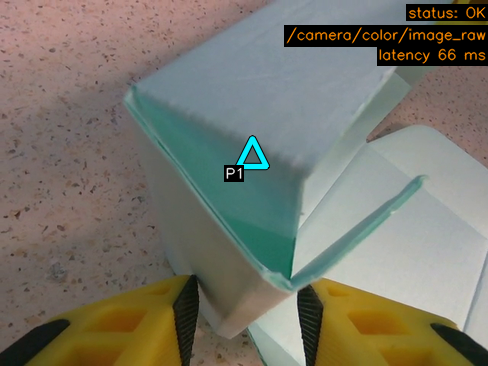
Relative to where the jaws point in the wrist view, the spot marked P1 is 57 mm up.
